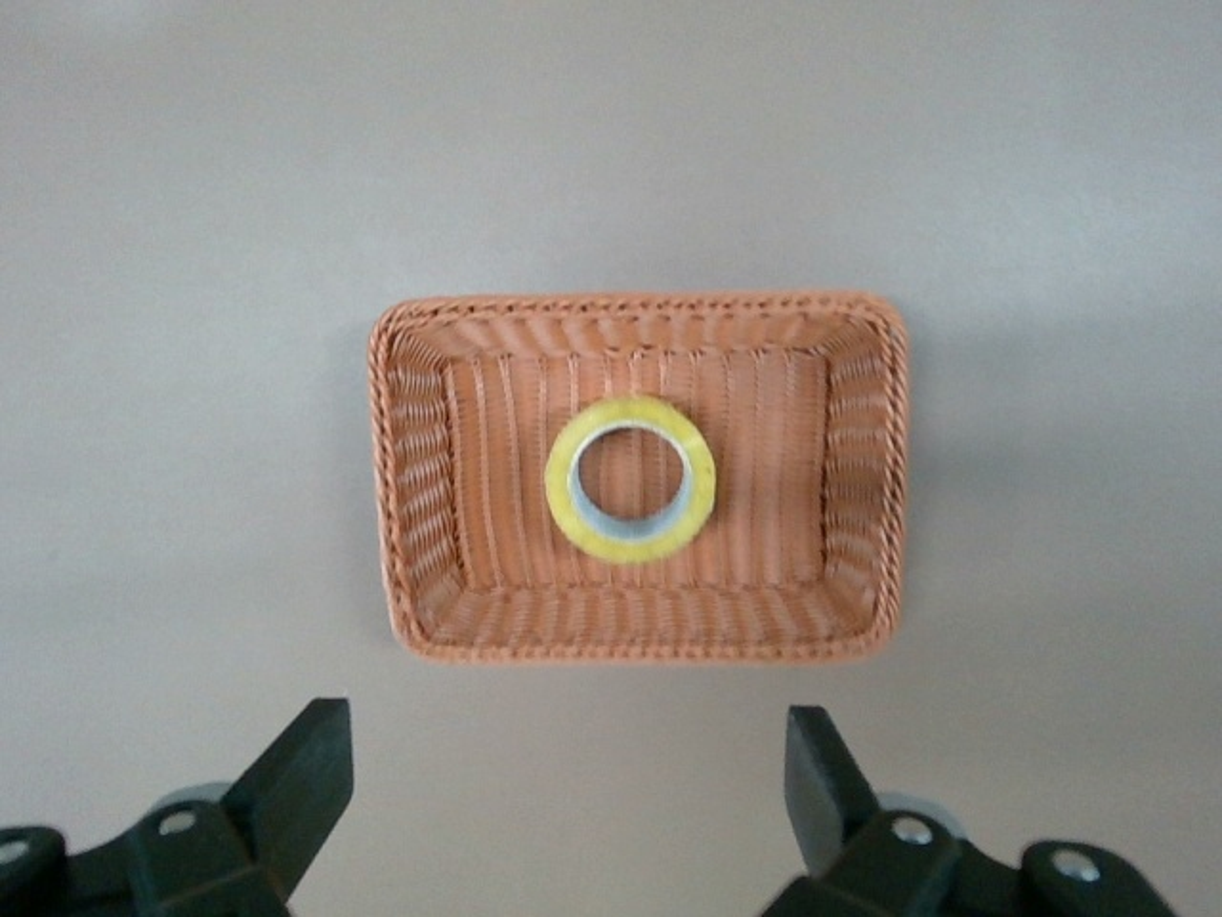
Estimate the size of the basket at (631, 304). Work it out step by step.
True span ≈ 34.4 cm
Opposite edges: (375, 477), (905, 477)
Apparent span = 905 − 375 = 530 px
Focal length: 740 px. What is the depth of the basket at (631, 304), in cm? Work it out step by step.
Distance from the camera = focal length × true span ÷ apparent span = 740 × 34.4 ÷ 530 = 48.0 cm
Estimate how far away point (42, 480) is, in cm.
55.6
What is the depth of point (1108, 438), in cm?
53.4
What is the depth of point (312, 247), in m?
0.525
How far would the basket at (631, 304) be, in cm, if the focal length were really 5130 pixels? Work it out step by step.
Distance from the camera = focal length × true span ÷ apparent span = 5130 × 34.4 ÷ 530 = 333.0 cm
